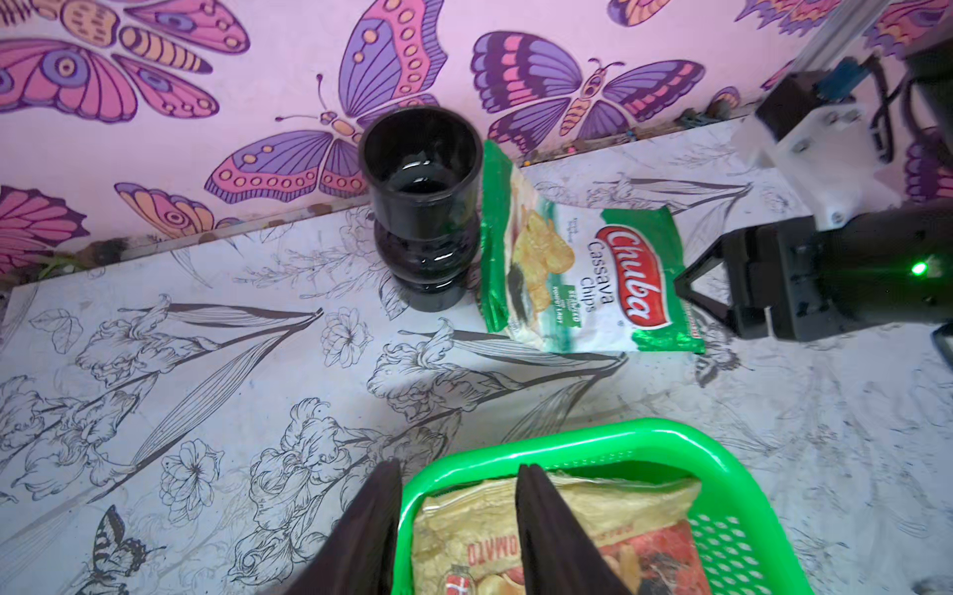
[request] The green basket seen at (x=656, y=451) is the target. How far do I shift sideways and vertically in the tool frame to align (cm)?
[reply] 14.0 cm right / 11.5 cm down
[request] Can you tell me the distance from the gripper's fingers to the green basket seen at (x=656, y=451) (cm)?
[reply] 20.8 cm
